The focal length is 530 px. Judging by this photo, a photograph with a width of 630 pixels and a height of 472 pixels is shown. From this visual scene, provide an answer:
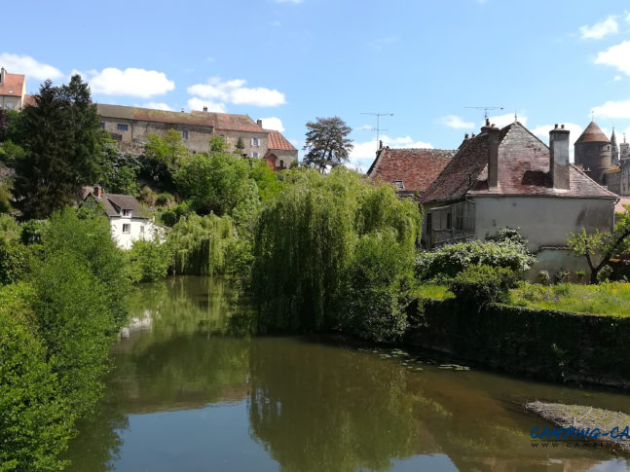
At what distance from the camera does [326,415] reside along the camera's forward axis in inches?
519

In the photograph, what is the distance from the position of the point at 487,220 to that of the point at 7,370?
20190mm

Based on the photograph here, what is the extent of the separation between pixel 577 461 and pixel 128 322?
1778 cm

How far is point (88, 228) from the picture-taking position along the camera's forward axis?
22.1 metres

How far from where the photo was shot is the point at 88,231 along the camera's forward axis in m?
21.9

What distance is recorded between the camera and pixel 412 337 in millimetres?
20280

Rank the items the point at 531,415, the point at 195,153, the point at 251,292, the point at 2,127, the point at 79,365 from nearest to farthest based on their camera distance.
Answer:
the point at 79,365
the point at 531,415
the point at 251,292
the point at 2,127
the point at 195,153

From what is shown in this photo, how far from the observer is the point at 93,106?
5579cm

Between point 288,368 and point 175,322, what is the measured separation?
31.4 ft

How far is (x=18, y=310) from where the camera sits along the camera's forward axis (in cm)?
1050

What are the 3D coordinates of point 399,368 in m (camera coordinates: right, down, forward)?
(2.73, 4.27, 17.27)

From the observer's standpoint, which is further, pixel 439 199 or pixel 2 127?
pixel 2 127

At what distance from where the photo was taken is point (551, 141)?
79.4ft

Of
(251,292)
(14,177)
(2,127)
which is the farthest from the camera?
(2,127)

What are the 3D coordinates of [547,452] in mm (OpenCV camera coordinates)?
(4697, 4364, 10838)

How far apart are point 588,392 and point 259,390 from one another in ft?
29.4

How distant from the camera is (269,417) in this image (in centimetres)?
1309

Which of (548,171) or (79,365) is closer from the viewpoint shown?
(79,365)

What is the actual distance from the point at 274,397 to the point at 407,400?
361 centimetres

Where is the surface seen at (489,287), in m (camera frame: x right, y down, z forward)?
(5.65, 1.68, 17.40)

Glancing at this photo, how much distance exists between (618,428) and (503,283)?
6691 millimetres

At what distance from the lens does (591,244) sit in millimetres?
21100

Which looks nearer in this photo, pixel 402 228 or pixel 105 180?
pixel 402 228
